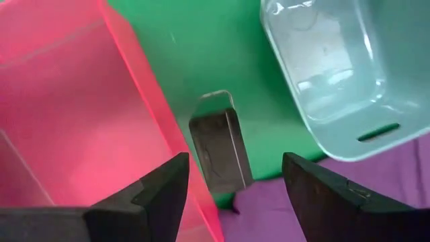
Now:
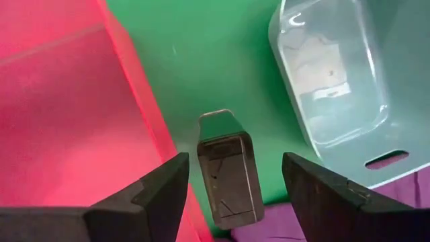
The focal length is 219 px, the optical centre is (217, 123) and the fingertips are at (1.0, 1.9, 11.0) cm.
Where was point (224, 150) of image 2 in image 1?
[213, 126]
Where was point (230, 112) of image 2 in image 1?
[228, 93]
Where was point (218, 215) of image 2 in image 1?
[210, 182]
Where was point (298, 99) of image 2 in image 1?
[291, 79]
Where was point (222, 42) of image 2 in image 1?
[217, 27]
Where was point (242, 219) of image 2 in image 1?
[233, 186]
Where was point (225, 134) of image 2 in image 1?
[213, 110]
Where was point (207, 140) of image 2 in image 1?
[197, 116]
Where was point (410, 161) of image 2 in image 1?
[401, 133]
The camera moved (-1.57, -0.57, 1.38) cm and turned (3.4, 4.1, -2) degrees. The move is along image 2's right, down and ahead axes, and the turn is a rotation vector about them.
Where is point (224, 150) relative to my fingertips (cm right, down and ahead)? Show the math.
Match in image 1: (213, 126)
Lens distortion: small
Corrected for the turn = (213, 126) rotated by (-3.4, -4.1, 2) degrees = (197, 139)
Parallax in x = 197 - 224 = -27 px
Pixels from centre = 197 - 217 = -20 px
Depth = (focal length * move right - pixels from centre * move ahead) / parallax = (219 * (-1.57) - (-20) * 1.38) / (-27) = (-343.83 - (-27.6)) / (-27) = -316.23 / (-27) = 11.7 cm
Right of the camera = (x - centre x) * depth / focal length = (224 - 217) * 11.7 / 219 = 0.4 cm
Down from the camera = (y - centre y) * depth / focal length = (150 - 123) * 11.7 / 219 = 1.4 cm
Offset = (right, down, depth) - fingertips = (0.4, 1.4, 11.7) - (1.0, 1.9, 11.0) = (-0.6, -0.5, 0.7) cm
Between the fingers? maybe
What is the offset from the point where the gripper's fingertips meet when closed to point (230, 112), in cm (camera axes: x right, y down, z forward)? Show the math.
Match in image 1: (228, 93)
Lens distortion: small
Corrected for the turn = (228, 93) rotated by (-3.4, -4.1, 2) degrees = (213, 106)
Parallax in x = 213 - 230 = -17 px
Pixels from centre = 213 - 217 = -4 px
Depth = (focal length * move right - pixels from centre * move ahead) / parallax = (219 * (-1.57) - (-4) * 1.38) / (-17) = (-343.83 - (-5.52)) / (-17) = -338.31 / (-17) = 19.9 cm
Right of the camera = (x - centre x) * depth / focal length = (230 - 217) * 19.9 / 219 = 1.2 cm
Down from the camera = (y - centre y) * depth / focal length = (112 - 123) * 19.9 / 219 = -1.0 cm
Offset = (right, down, depth) - fingertips = (1.2, -1.0, 19.9) - (1.0, 1.9, 11.0) = (0.2, -2.9, 8.9) cm
Between the fingers? no
